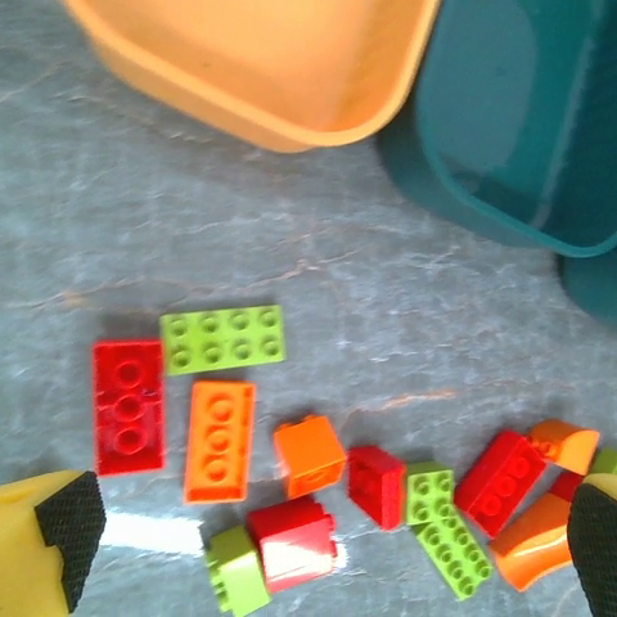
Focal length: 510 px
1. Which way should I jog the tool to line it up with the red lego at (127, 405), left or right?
left
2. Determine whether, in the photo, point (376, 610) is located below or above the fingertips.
below
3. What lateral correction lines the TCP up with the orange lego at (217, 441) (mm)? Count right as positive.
-63
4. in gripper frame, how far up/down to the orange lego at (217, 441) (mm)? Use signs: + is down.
110
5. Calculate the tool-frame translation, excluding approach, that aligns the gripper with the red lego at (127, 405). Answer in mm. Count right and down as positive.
-100, 75
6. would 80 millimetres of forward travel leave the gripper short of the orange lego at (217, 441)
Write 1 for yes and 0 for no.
1
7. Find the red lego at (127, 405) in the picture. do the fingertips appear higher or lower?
lower
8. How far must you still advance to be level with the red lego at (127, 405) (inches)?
5.0
